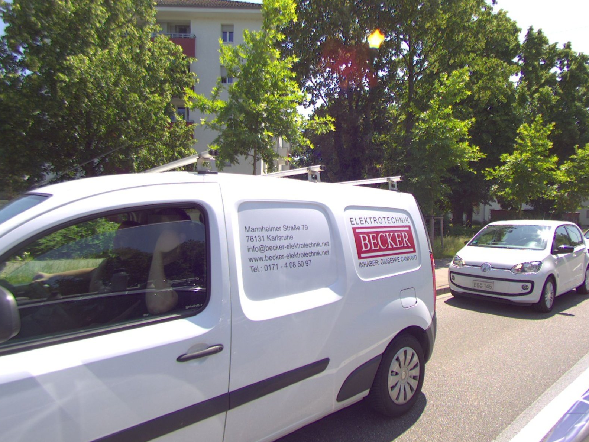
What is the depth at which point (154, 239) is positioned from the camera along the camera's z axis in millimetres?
1764

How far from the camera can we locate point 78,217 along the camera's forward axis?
1.57 metres

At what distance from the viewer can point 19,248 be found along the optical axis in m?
1.39

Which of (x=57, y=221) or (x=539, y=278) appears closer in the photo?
(x=57, y=221)

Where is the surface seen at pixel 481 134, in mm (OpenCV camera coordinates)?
(12201, -5434, 24071)

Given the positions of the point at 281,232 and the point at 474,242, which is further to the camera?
the point at 474,242

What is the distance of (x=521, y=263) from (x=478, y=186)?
20.9 meters

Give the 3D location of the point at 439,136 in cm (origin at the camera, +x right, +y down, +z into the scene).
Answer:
(518, -290, 1318)

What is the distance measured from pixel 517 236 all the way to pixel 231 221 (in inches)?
309

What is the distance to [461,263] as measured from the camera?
678 centimetres

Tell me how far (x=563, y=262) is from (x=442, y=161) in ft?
21.6

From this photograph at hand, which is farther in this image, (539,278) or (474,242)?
(474,242)

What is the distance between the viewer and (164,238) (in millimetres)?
1849

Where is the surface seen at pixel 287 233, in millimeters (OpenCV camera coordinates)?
(-47, 75, 2277)

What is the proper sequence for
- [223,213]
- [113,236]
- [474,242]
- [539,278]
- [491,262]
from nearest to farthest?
[113,236] < [223,213] < [539,278] < [491,262] < [474,242]

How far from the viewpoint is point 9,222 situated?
55.3 inches

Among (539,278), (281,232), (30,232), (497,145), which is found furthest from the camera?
(497,145)

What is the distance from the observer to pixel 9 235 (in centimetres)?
143

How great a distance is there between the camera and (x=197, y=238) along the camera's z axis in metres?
1.98

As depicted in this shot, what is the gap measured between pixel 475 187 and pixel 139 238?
26470 millimetres

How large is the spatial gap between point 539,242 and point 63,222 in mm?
8016

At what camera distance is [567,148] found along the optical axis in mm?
32417

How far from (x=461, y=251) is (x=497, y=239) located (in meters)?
1.65
